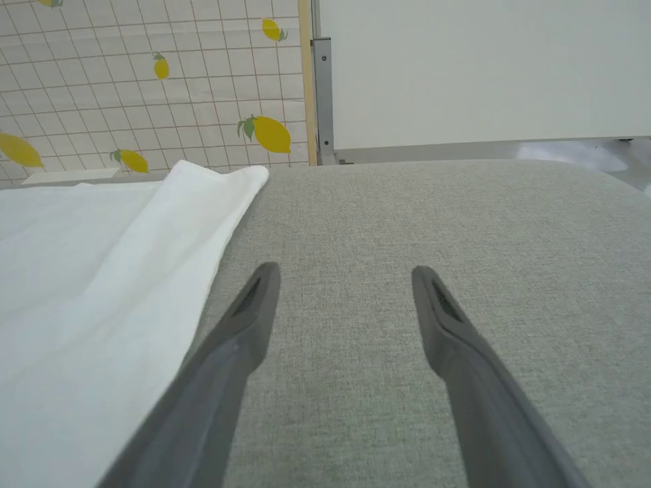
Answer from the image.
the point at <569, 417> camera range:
4.9 in.
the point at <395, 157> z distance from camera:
39.9 in.
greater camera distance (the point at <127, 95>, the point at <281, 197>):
The point at <127, 95>.
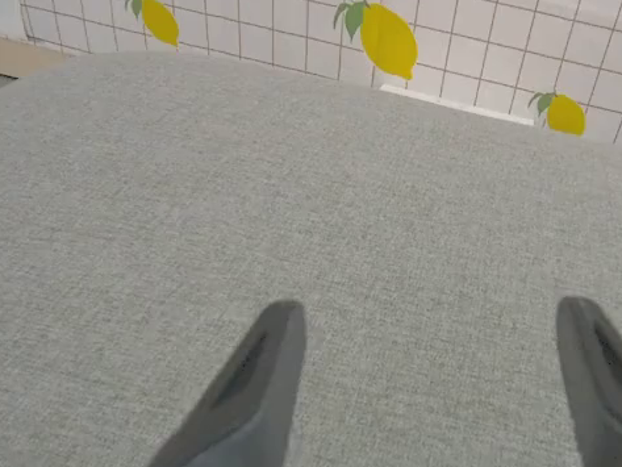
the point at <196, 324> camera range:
9.1 in.
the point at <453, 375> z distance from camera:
8.3 in.
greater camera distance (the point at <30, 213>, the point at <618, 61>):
The point at <618, 61>.
